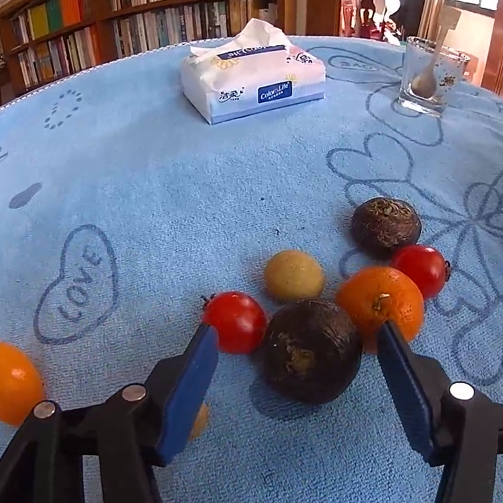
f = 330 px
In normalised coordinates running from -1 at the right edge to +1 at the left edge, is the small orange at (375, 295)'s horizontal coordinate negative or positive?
negative

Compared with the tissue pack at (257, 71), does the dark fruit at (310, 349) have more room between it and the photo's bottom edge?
no

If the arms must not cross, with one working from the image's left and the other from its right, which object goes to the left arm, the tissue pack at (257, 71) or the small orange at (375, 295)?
the tissue pack

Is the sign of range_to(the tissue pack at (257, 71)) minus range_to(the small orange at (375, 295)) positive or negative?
positive

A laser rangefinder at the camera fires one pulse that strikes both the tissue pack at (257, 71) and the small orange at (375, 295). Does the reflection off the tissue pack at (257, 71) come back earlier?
no

